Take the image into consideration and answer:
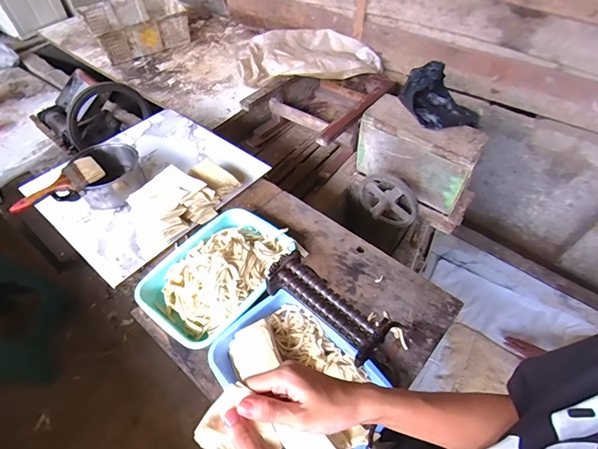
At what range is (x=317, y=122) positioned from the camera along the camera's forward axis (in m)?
1.55

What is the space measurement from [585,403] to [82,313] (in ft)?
6.08

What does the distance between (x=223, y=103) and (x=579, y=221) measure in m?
1.70

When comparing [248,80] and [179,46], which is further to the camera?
[179,46]

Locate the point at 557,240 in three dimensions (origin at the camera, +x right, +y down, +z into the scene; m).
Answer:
(1.271, 0.080, 1.724)

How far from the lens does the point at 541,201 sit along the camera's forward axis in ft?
5.41

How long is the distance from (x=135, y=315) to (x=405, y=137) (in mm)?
825

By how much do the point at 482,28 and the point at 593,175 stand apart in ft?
2.42

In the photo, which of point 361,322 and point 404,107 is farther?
point 404,107

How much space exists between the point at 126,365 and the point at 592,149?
208.2cm

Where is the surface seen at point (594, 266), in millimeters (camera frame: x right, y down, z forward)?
(1276, 181, 1503)

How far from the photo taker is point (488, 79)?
1.49m

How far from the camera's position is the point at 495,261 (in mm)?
1535

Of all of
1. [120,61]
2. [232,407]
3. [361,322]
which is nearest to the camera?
[232,407]

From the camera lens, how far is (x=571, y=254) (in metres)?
1.54

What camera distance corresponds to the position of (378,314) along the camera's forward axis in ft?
2.46

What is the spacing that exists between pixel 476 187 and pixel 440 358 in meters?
0.89

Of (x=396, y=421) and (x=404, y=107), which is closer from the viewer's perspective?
(x=396, y=421)

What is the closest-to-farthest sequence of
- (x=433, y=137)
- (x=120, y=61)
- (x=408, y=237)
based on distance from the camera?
(x=433, y=137) < (x=408, y=237) < (x=120, y=61)

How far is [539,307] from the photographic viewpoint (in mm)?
1523

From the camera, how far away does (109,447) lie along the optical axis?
1.35 metres

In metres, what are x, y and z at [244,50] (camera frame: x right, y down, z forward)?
(-0.270, -0.874, 1.842)

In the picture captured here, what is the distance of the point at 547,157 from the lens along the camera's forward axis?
1493 mm
